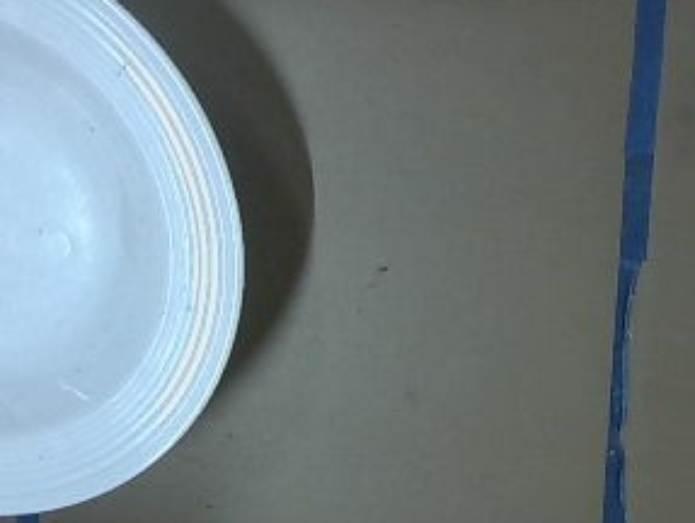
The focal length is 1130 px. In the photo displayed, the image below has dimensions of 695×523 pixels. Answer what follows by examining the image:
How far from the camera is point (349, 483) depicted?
0.458 meters

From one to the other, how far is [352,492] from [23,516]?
0.474ft

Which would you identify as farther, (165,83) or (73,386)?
(73,386)

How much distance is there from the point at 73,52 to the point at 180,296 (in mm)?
93

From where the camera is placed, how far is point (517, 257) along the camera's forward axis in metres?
0.415

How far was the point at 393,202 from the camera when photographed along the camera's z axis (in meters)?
0.419

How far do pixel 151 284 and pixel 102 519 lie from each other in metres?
0.121

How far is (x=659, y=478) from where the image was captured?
1.407ft

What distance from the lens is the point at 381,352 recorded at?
438mm

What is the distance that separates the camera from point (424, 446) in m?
0.446

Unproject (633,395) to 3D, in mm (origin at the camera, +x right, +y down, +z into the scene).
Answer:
(109, 51, 421)

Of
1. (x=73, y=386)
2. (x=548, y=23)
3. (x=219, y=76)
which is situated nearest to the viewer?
(x=548, y=23)

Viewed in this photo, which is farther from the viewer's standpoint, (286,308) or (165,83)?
(286,308)

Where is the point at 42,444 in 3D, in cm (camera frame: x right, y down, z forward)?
(-11.7, 7.1, 45.0)

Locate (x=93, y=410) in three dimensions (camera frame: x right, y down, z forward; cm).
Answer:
(-9.6, 5.7, 44.3)

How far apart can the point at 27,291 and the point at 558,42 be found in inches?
8.91

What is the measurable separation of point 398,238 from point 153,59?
4.26 inches

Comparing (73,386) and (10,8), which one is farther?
(73,386)

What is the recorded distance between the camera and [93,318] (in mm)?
448

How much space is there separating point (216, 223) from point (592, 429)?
162 mm

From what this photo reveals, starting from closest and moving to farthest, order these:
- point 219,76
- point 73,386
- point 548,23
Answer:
point 548,23 < point 219,76 < point 73,386

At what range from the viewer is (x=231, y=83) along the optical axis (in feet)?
1.376

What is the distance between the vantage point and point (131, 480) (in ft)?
1.572
